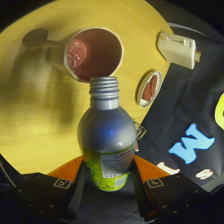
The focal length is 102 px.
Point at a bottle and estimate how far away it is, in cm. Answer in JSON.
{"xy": [106, 130], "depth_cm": 8.2}
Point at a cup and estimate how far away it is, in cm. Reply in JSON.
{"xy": [92, 52], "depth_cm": 15.2}
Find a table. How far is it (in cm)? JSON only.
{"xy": [26, 118], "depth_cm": 17.6}
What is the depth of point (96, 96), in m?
0.084
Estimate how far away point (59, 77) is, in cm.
18.4
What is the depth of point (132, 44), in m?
0.244
